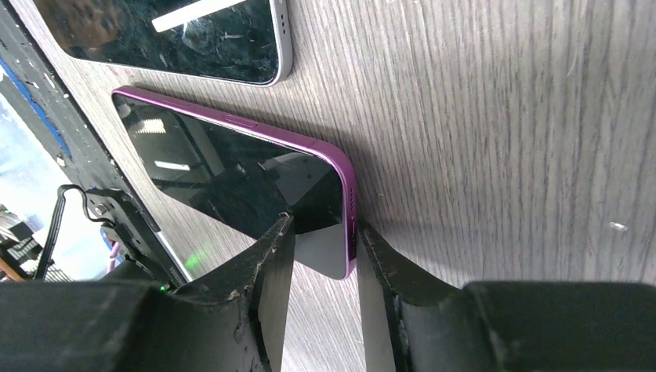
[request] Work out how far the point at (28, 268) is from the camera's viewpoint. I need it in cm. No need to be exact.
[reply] 226 centimetres
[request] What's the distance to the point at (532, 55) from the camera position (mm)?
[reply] 82 millimetres
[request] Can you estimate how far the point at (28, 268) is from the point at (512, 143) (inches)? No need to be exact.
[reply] 120 inches
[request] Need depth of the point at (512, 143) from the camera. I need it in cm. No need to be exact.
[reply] 10 centimetres
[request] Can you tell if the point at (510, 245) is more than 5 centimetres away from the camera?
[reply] yes
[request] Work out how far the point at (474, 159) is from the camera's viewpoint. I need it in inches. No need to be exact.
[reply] 4 inches
